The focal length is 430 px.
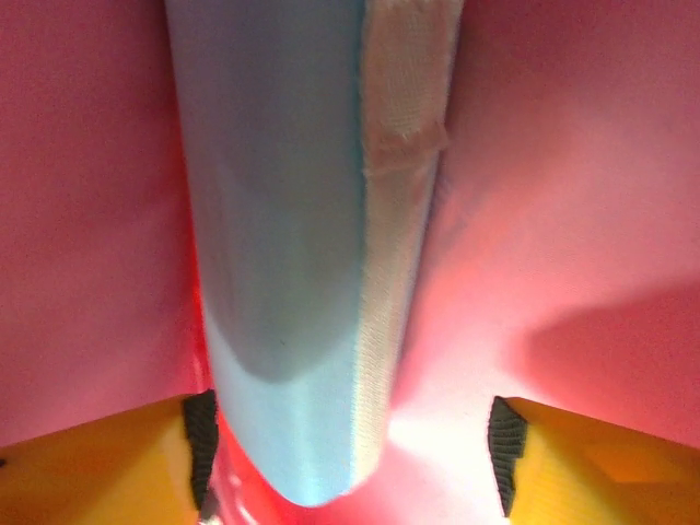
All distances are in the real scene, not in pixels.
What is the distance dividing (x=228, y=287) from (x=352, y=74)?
0.178ft

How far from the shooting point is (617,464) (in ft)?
0.228

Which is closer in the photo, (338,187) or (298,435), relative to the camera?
(338,187)

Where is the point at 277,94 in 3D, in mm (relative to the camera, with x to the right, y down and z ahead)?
(-12, -29, 74)

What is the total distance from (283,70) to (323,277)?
0.040m

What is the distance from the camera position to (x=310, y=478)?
125mm

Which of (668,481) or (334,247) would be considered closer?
(668,481)

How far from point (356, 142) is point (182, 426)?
6.0 cm

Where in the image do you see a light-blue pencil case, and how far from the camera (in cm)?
(286, 219), 8.4 cm

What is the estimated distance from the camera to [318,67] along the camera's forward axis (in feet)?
0.233

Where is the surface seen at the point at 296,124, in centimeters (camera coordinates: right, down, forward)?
(-0.9, -2.4, 7.5)

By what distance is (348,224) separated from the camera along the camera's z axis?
0.277 ft

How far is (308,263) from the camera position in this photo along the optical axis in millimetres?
88

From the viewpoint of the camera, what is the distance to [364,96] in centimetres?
7.3

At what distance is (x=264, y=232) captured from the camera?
8.6 cm

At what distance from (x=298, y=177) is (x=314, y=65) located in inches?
0.77

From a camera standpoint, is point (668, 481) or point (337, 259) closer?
point (668, 481)

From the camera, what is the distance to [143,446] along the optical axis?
0.069 m
